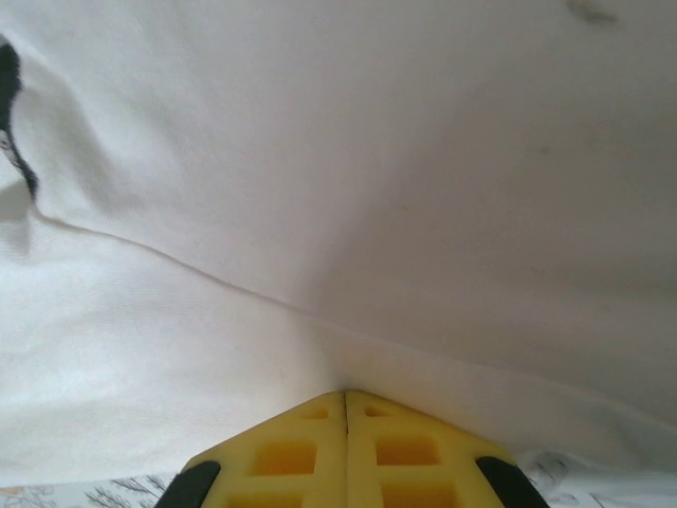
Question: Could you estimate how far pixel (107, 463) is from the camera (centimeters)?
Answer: 13.7

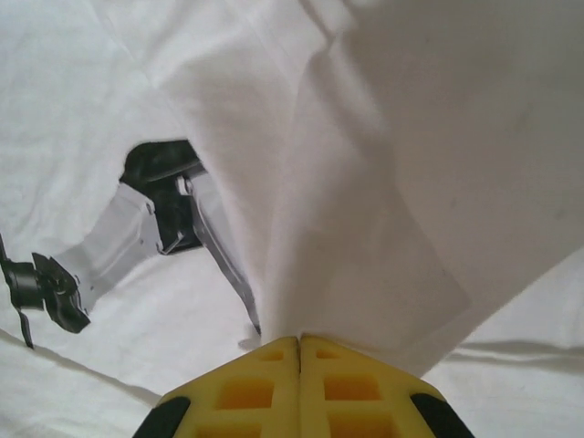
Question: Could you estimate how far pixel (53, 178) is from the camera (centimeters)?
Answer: 23.3

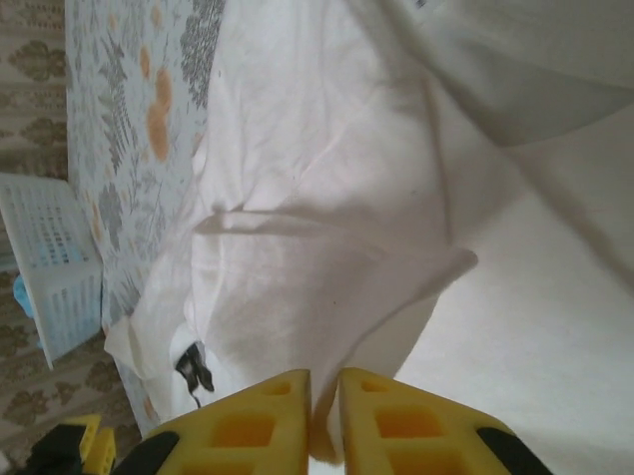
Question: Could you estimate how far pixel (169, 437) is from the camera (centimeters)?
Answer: 6.2

